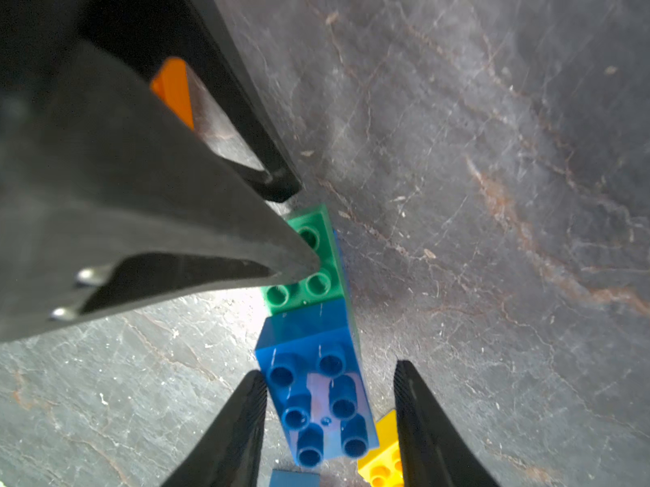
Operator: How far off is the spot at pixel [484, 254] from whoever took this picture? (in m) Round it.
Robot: 0.14 meters.
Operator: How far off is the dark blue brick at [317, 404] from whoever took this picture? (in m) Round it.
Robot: 0.09 meters.
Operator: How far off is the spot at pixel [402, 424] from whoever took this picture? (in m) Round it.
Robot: 0.08 meters.
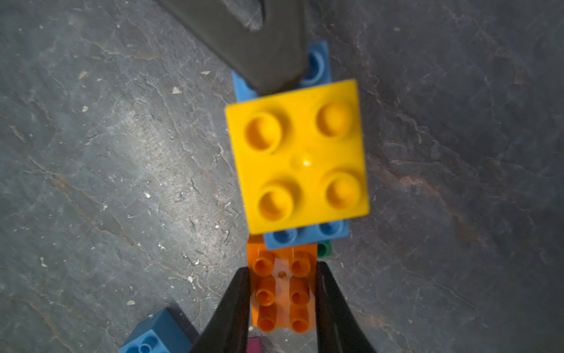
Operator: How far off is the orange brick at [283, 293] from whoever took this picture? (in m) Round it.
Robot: 0.09 meters.
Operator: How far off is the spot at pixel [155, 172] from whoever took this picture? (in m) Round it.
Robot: 0.15 meters.
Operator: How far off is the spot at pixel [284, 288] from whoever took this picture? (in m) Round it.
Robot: 0.09 meters.
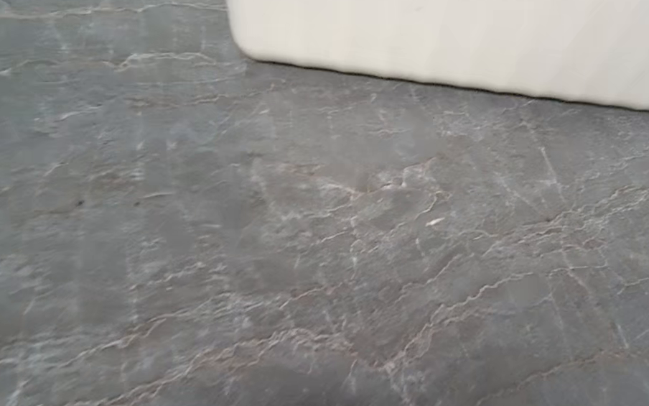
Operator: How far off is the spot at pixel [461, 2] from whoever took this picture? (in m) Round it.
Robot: 0.21 meters.
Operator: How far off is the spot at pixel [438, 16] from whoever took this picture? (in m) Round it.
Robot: 0.21 meters.
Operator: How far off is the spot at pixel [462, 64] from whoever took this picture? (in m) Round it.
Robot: 0.23 meters.
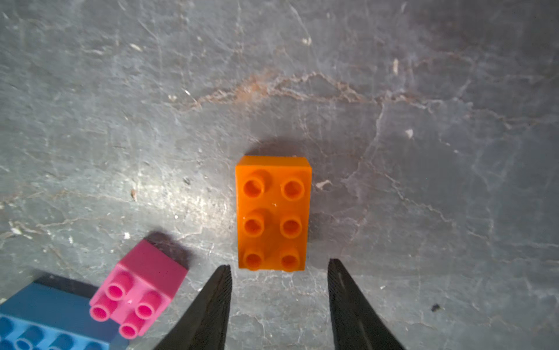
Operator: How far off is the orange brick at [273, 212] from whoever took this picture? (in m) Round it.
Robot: 0.08 meters.
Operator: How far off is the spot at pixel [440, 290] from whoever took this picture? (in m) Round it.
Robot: 0.12 meters.
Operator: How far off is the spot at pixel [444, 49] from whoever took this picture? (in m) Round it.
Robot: 0.09 meters.
